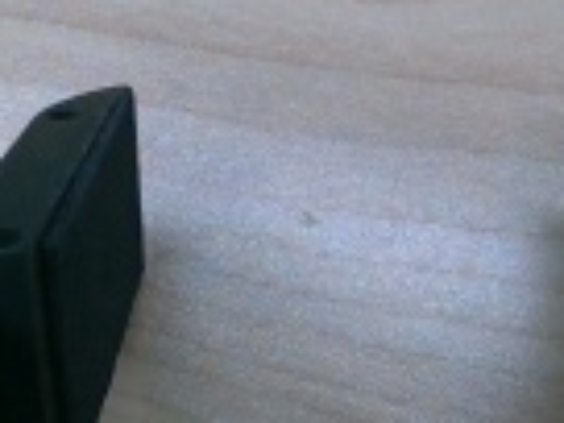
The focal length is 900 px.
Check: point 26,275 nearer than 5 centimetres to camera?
no
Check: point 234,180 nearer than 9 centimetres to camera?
no
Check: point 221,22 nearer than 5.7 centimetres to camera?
no
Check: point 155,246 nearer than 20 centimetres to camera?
yes
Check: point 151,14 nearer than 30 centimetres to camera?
yes
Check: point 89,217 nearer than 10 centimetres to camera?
yes
